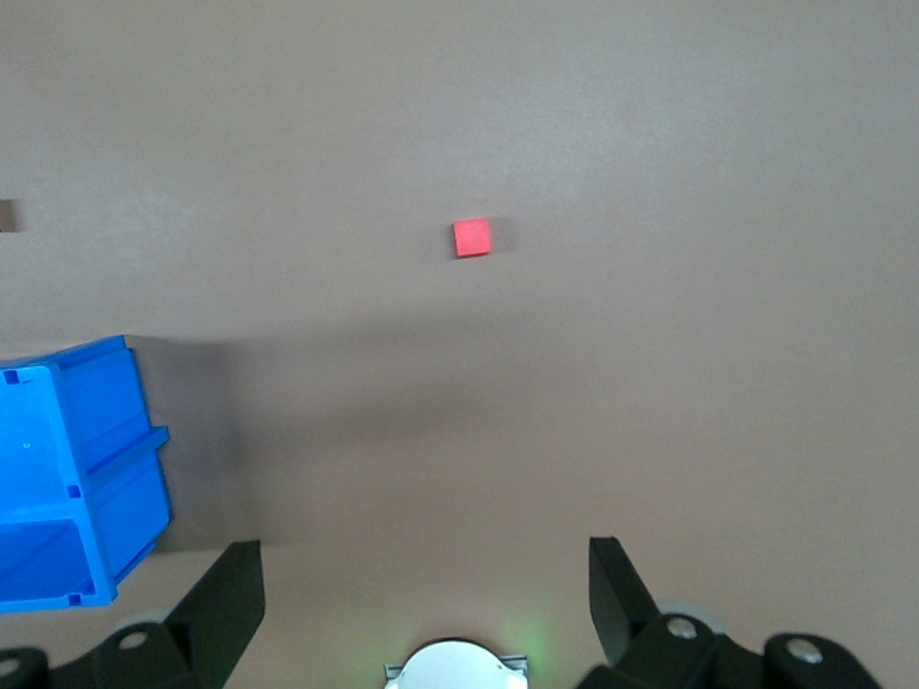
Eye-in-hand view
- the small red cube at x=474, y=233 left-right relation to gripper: right
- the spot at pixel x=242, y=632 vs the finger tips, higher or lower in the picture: lower
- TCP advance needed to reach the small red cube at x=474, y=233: 0.419 m
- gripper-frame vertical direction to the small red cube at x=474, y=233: up
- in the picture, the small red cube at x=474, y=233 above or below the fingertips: above
